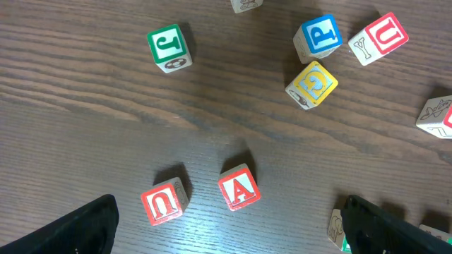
how far to the cube located at <237, 190> from the fingertips
Measure in mm.
approx. 105 millimeters

